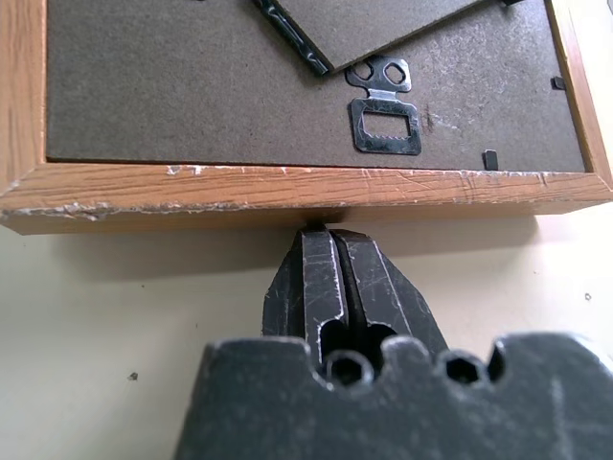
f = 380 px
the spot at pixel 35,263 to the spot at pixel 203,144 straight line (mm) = 52
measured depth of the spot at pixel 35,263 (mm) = 91
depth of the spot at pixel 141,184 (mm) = 73
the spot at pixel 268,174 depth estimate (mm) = 84
